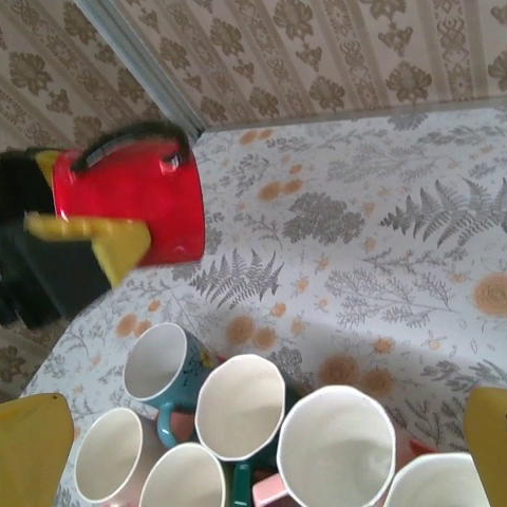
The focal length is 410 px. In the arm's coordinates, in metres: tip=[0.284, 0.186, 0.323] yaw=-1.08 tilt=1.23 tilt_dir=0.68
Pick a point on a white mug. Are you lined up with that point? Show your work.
White mug: pixel (442, 477)
Spot straight below the gripper: below the image
Gap right in the image ≈ 0.008 m
Gap up in the image ≈ 0.030 m
Image right, in the arm's axes = (cos(yaw), sin(yaw)) = (cos(-1.08), sin(-1.08)) = (0.471, -0.882)
Image up, in the arm's axes = (-sin(yaw), cos(yaw)) = (0.882, 0.471)
Move = gap right · image right + gap up · image up = 0.008 · (0.471, -0.882) + 0.030 · (0.882, 0.471) = (0.030, 0.007) m
Target = tip + move = (0.284, 0.186) + (0.030, 0.007) = (0.314, 0.193) m
Length of the move = √(0.030² + 0.007²) = 0.031 m
Lined up (within 0.02 m)? 0.031 ≥ 0.02, so no
